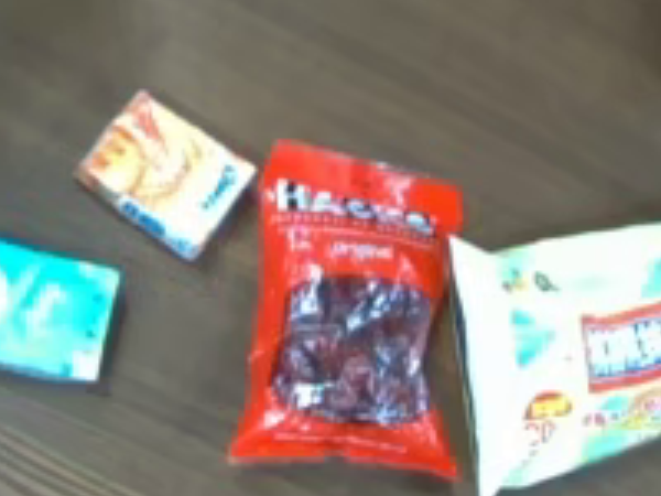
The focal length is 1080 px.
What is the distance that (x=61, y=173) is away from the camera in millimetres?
536

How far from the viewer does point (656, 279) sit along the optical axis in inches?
23.42

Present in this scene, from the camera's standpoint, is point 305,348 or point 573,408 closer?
point 305,348

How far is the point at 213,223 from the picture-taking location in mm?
526

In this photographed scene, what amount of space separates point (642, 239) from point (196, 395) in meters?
0.26

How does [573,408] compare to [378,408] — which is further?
[573,408]

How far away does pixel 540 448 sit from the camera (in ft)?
1.82

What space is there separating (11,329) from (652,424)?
32.8 centimetres

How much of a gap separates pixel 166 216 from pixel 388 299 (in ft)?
0.38

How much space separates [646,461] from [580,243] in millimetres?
124

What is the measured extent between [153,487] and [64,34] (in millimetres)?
234

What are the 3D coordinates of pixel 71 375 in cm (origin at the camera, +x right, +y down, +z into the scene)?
(-11.7, 5.7, 49.0)

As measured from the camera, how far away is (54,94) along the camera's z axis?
0.55 meters

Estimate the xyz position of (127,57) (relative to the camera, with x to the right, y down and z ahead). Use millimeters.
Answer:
(-108, -101, 563)

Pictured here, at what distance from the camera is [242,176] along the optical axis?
1.762 ft

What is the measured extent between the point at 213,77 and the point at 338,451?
208mm

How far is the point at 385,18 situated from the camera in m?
0.62

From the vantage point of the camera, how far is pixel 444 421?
1.868 ft

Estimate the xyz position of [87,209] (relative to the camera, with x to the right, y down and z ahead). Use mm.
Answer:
(-121, -20, 537)

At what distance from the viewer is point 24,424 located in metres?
0.50
